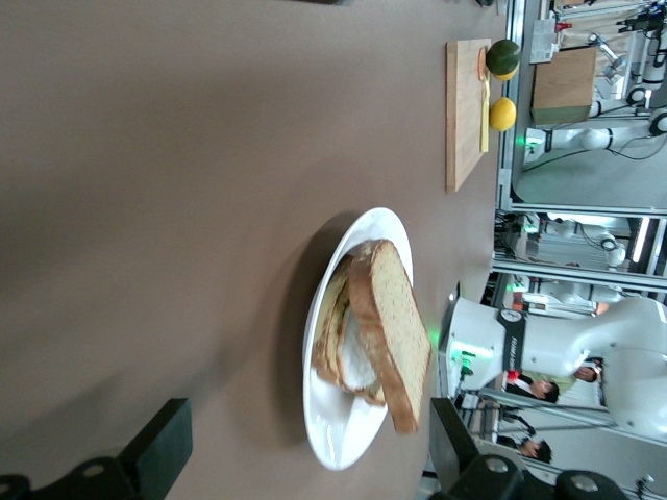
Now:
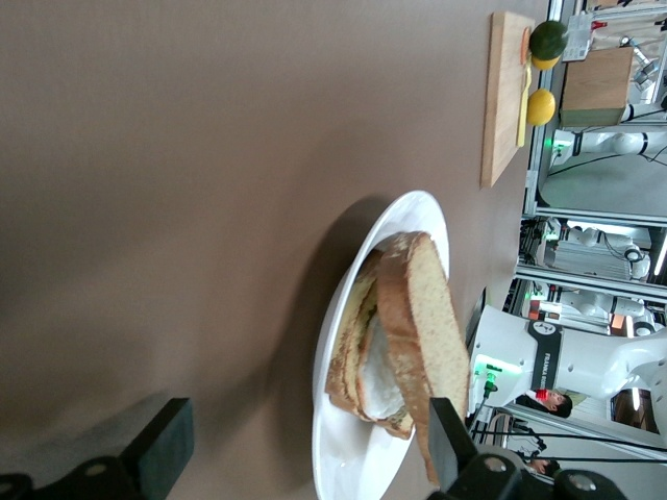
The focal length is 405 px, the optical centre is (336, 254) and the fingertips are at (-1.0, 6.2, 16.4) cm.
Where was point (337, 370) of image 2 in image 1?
[320, 350]
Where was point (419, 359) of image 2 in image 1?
[382, 337]
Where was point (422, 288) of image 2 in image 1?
[384, 283]
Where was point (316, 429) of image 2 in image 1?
[306, 398]
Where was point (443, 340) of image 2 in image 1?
[404, 323]
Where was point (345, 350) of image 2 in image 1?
[326, 334]
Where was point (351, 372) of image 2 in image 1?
[332, 351]
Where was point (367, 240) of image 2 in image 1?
[337, 249]
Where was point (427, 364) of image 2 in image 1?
[389, 340]
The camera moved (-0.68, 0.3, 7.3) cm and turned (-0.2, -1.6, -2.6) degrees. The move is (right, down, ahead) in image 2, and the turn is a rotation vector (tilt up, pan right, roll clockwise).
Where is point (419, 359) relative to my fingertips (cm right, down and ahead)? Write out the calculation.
In image 1: (382, 337)
Lens distortion: small
Without the rotation = (382, 337) rotated by (0.2, 1.6, 2.6) degrees = (390, 338)
Disparity in x = 390 - 419 = -29 px
Pixels from centre = 390 - 336 = 54 px
Depth = (focal length · move right - pixels from centre · move ahead) / disparity = (405 · (-0.68) - 54 · 7.3) / (-29) = (-275.4 - 394.2) / (-29) = -669.6 / (-29) = 23.1 cm
Right of the camera = (x - centre x) · depth / focal length = (419 - 336) · 23.1 / 405 = 4.7 cm
Down from the camera = (y - centre y) · depth / focal length = (359 - 254) · 23.1 / 405 = 6.0 cm
From the fingertips = (right, down, depth) - fingertips = (4.7, 6.0, 23.1) - (-1.0, 6.2, 16.4) = (5.7, -0.2, 6.7) cm
Between the fingers? no
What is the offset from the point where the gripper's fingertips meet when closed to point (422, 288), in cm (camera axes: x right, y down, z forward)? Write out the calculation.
In image 1: (384, 283)
Lens distortion: small
Without the rotation = (384, 283) rotated by (0.2, 1.6, 2.6) degrees = (394, 284)
Disparity in x = 394 - 422 = -28 px
Pixels from centre = 394 - 336 = 58 px
Depth = (focal length · move right - pixels from centre · move ahead) / disparity = (405 · (-0.68) - 58 · 7.3) / (-28) = (-275.4 - 423.4) / (-28) = -698.8 / (-28) = 25.0 cm
Right of the camera = (x - centre x) · depth / focal length = (422 - 336) · 25.0 / 405 = 5.3 cm
Down from the camera = (y - centre y) · depth / focal length = (288 - 254) · 25.0 / 405 = 2.1 cm
From the fingertips = (right, down, depth) - fingertips = (5.3, 2.1, 25.0) - (-1.0, 6.2, 16.4) = (6.3, -4.1, 8.6) cm
Between the fingers? no
